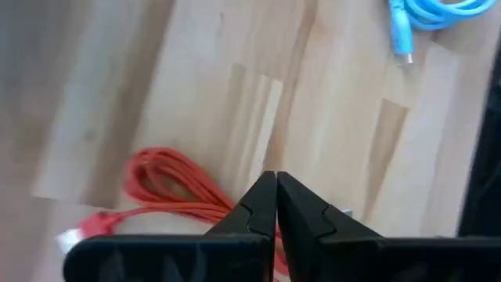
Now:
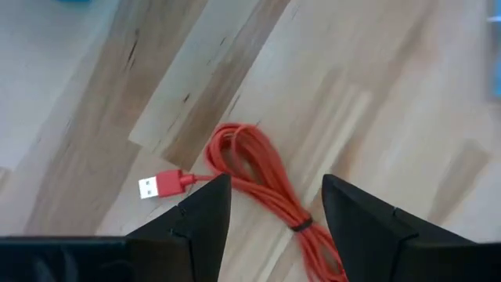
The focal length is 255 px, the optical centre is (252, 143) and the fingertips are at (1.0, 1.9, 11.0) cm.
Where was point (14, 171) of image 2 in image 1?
out of view
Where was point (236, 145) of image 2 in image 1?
[155, 170]
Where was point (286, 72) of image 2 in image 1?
[191, 80]
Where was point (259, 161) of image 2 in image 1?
[185, 180]
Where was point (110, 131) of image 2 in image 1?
[11, 192]
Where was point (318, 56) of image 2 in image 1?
[219, 56]
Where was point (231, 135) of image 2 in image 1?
[148, 161]
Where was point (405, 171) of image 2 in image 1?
[335, 147]
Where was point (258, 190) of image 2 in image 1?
[193, 208]
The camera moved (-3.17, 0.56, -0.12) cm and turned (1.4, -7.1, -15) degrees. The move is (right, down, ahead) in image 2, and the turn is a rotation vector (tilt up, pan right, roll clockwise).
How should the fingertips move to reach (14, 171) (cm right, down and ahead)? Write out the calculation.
Same point in image 1: out of view, so can't triangulate
Estimated depth ≈ 14.6 cm
Right of the camera ≈ -13.8 cm
Down from the camera ≈ 1.6 cm
From the fingertips = (right, down, depth) - fingertips = (-13.8, 1.6, 14.6) - (1.0, 1.9, 11.0) = (-14.8, -0.3, 3.6) cm
Would closing now pinch that exact spot? no
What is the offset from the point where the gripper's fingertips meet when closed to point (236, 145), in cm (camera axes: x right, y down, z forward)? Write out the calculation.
Same point in image 1: (155, 170)
Lens distortion: small
Without the rotation = (155, 170) rotated by (-1.4, 7.1, 15) degrees = (185, 154)
Parallax in x = 185 - 236 = -51 px
Pixels from centre = 185 - 252 = -67 px
Depth = (focal length × move right - pixels from centre × move ahead) / parallax = (255 × (-3.17) - (-67) × (-0.12)) / (-51) = (-808.35 - 8.04) / (-51) = -816.39 / (-51) = 16.0 cm
Right of the camera = (x - centre x) × depth / focal length = (236 - 252) × 16.0 / 255 = -1.0 cm
Down from the camera = (y - centre y) × depth / focal length = (145 - 143) × 16.0 / 255 = 0.1 cm
From the fingertips = (right, down, depth) - fingertips = (-1.0, 0.1, 16.0) - (1.0, 1.9, 11.0) = (-2.0, -1.8, 5.0) cm
Would closing now pinch that exact spot? no
